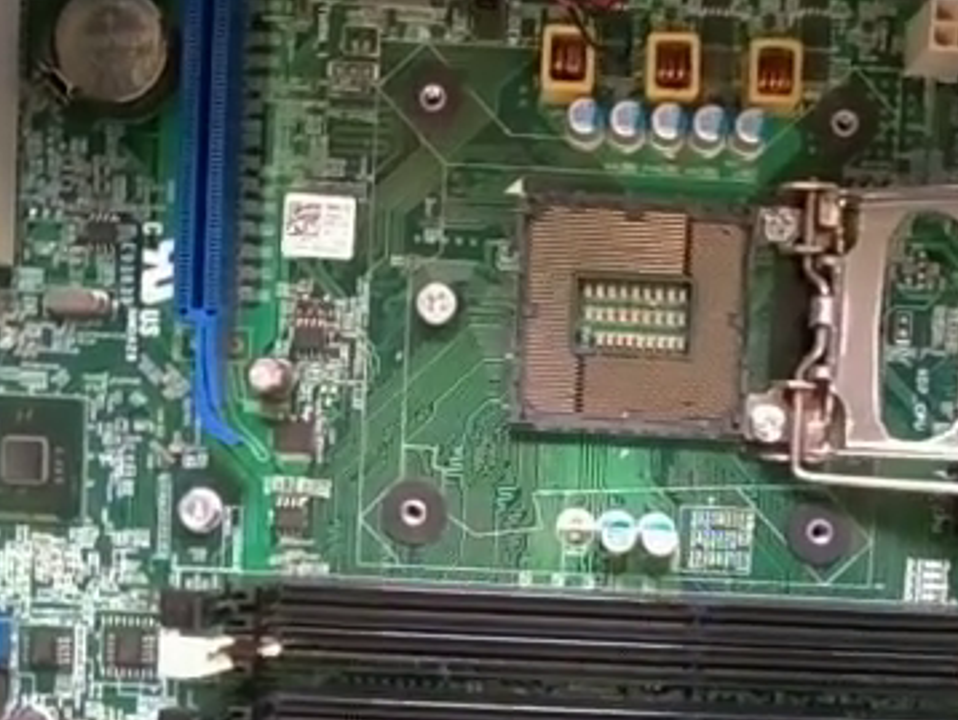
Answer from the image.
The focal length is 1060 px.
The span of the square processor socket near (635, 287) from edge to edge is 4.0 centimetres.
